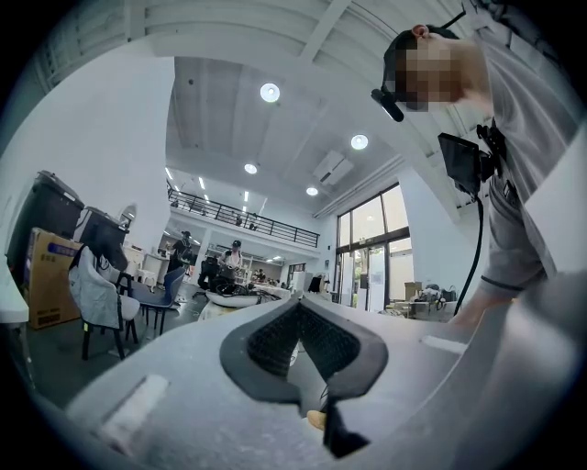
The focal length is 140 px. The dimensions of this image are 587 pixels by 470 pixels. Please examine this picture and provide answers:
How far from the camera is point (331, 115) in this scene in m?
3.653

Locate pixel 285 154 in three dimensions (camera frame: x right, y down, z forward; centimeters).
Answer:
(-40.8, -328.0, 546.9)

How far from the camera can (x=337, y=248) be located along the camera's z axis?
6200mm

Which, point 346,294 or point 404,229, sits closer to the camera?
point 404,229

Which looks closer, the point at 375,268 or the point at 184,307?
the point at 184,307

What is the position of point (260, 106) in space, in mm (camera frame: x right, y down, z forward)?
(-1182, -4326, 3734)

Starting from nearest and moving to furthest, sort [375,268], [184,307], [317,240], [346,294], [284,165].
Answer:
[184,307], [375,268], [346,294], [284,165], [317,240]

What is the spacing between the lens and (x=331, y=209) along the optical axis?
21.848 ft

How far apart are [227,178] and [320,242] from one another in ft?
18.739

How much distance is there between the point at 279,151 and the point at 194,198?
4.312 m

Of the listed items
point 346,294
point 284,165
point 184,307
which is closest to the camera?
point 184,307

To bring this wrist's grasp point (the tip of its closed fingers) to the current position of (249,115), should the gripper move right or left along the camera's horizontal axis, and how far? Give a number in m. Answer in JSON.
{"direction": "left", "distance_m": 1.668}

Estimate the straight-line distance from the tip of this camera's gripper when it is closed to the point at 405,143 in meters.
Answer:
1.876

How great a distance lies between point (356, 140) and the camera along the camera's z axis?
11.918ft

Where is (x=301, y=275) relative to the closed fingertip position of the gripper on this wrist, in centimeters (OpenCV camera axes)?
(29.8, 220.4, 671.0)

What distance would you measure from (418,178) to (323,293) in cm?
510.0

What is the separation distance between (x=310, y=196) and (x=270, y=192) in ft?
7.129

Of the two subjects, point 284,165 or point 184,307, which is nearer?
point 184,307

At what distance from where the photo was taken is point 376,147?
4.212 metres

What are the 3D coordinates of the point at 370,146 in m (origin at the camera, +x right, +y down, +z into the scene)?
(2.745, -3.124, 4.260)

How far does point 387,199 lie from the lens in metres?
4.376

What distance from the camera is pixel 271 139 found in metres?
4.919

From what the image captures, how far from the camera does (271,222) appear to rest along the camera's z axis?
6.760 metres

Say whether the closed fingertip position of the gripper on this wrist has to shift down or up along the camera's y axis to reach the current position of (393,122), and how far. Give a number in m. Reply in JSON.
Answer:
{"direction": "up", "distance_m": 1.135}

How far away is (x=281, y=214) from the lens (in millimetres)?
7261

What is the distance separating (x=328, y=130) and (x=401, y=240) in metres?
4.371

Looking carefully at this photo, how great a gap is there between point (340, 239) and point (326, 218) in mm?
1583
